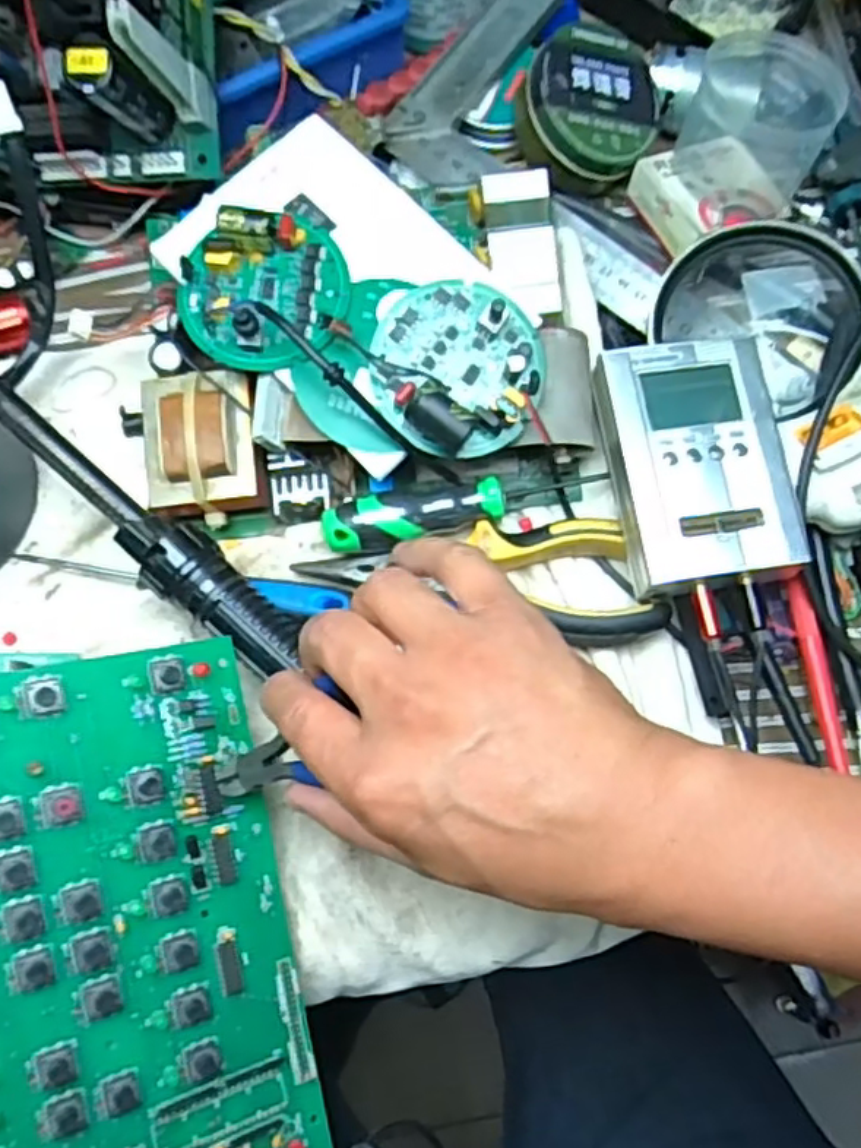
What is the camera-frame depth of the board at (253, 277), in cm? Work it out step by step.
Opposite edges: (175, 290), (351, 289)
Physical span parallel to the image plane ≈ 7.3 cm
Apparent span = √((351 − 175)² + (290 − 289)²) = 176 px
Focal length ≈ 870 px
Depth = focal length × physical span / apparent span = 870 × 7.3 / 176 = 36.1 cm
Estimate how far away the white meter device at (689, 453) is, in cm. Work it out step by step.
Opposite edges: (673, 343), (724, 578)
Physical span parallel to the image plane ≈ 9.9 cm
Apparent span = √((724 − 673)² + (578 − 343)²) = 240 px
Depth = focal length × physical span / apparent span = 870 × 9.9 / 240 = 35.9 cm
